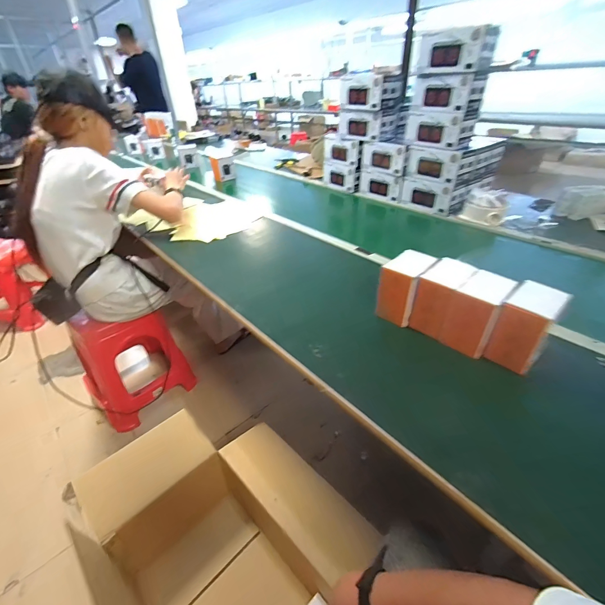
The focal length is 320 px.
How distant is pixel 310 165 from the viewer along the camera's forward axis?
164.7cm

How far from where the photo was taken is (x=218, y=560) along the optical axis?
3.434 ft

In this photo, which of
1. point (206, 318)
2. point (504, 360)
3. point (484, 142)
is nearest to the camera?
point (504, 360)

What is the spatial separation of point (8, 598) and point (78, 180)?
1116 mm

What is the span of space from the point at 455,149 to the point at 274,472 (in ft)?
3.635

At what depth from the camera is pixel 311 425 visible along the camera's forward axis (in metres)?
1.191

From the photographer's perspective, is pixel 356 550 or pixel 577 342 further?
pixel 356 550

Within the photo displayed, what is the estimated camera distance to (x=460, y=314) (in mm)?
523

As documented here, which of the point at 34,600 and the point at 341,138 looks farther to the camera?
the point at 341,138

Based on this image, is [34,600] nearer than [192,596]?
Yes

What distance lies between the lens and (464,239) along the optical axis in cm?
104.5

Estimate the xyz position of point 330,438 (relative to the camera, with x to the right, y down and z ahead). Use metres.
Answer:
(0.103, 0.493, 1.143)

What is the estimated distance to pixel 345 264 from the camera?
906mm

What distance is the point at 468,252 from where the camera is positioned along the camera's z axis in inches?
42.54

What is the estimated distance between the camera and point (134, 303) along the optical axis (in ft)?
3.417

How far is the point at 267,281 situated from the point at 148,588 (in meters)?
0.942

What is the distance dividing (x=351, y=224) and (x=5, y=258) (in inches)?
68.46

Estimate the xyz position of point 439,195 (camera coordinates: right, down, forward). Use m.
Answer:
(0.465, -0.362, 1.067)

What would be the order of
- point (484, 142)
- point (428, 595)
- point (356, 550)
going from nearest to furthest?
1. point (428, 595)
2. point (356, 550)
3. point (484, 142)

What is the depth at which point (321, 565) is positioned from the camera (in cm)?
69.2

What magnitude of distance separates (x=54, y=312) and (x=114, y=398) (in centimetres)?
37.1

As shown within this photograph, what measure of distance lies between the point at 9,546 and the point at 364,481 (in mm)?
1020

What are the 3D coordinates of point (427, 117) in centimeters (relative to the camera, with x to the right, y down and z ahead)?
(39.7, -58.5, 99.9)
